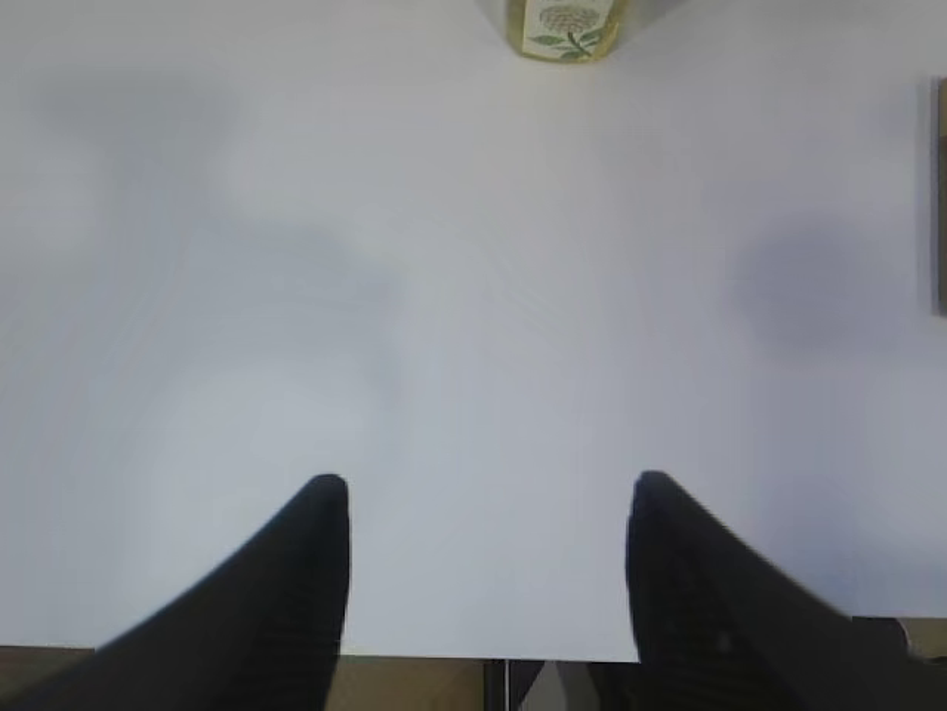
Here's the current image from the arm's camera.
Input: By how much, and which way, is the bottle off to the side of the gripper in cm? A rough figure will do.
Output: right: 4 cm
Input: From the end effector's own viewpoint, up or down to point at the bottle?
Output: up
